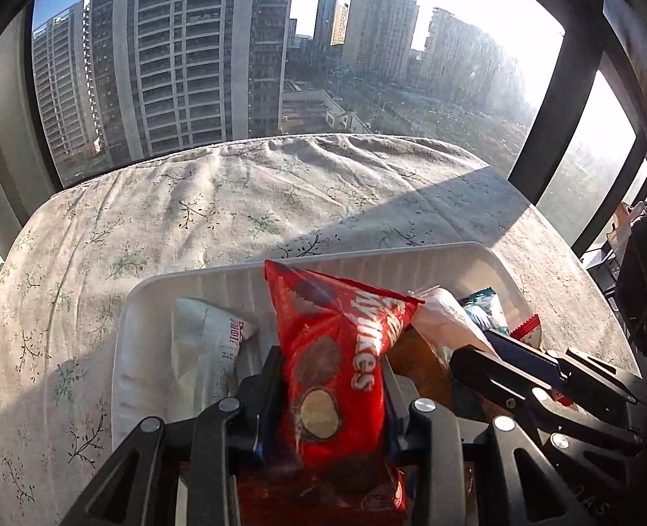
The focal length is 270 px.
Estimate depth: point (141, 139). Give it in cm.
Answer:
37.2 cm
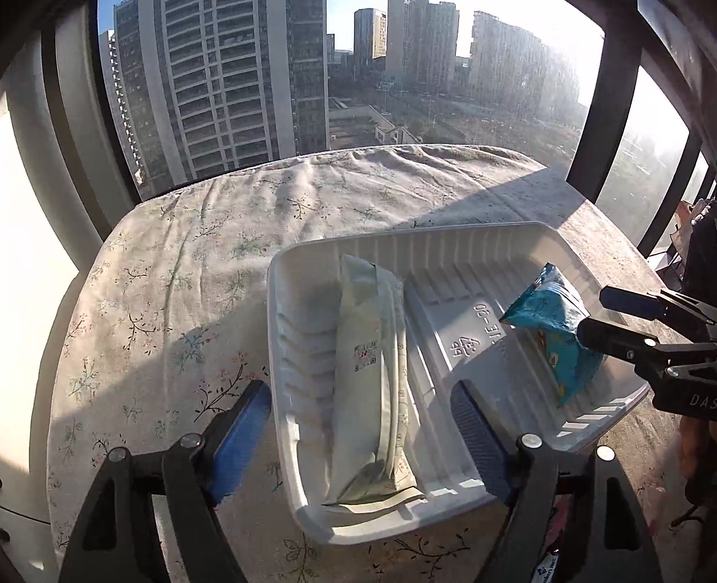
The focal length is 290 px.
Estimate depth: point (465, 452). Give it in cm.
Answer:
13.9 cm
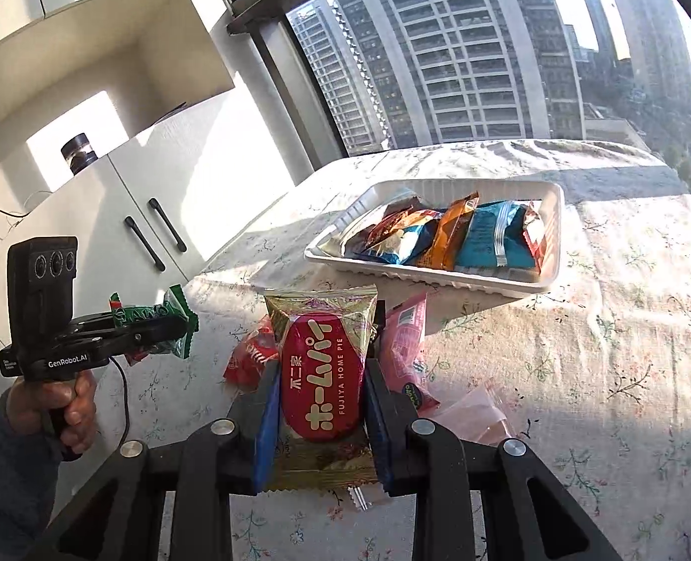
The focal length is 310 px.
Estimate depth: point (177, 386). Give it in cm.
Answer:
28.8 cm
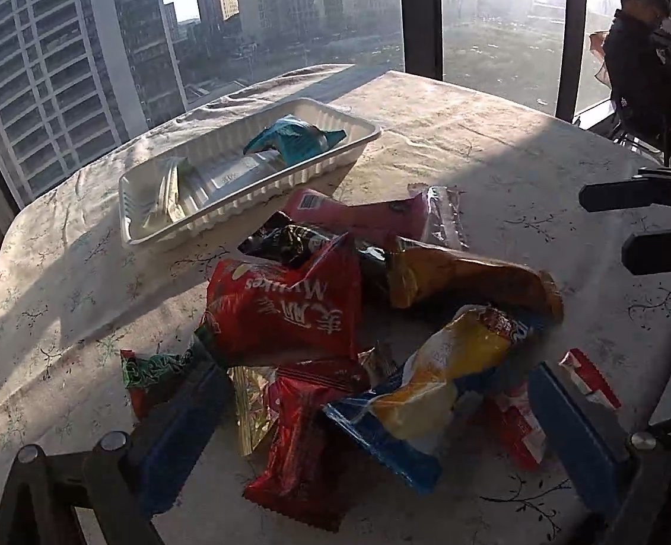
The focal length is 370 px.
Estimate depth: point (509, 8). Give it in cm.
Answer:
97.0 cm
